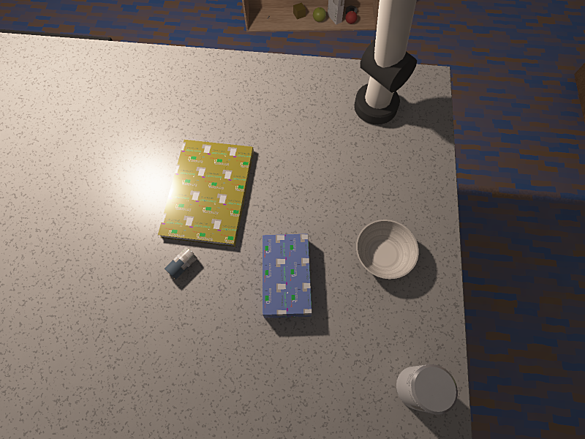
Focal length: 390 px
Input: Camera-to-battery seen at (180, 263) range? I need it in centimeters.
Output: ~78.6 cm.
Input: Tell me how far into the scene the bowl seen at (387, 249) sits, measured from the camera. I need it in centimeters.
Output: ~82.2 cm.
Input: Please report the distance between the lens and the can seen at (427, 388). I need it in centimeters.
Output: ~62.1 cm.
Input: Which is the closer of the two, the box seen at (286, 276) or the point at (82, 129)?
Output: The box seen at (286, 276).
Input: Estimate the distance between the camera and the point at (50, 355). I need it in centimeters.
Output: ~75.1 cm.
